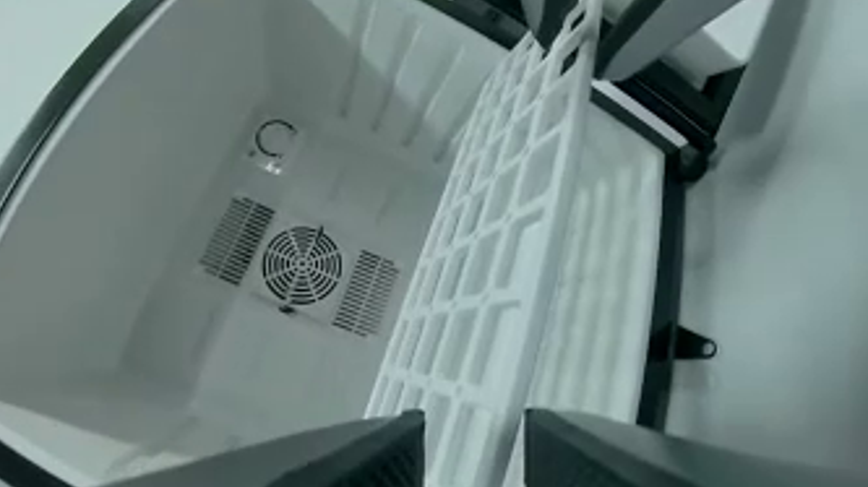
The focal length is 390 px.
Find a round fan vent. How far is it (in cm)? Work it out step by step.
Pixel: (303, 264)
Edge pixels: (267, 280), (339, 251)
Apparent size = √((339 - 267)² + (280 - 251)²) = 78 px
Actual size ≈ 8.0 cm
Depth = focal length × actual size / apparent size = 390 × 8.0 / 78 = 40.0 cm
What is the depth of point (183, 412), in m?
0.28
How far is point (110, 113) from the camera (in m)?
0.19
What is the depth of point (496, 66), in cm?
31.5
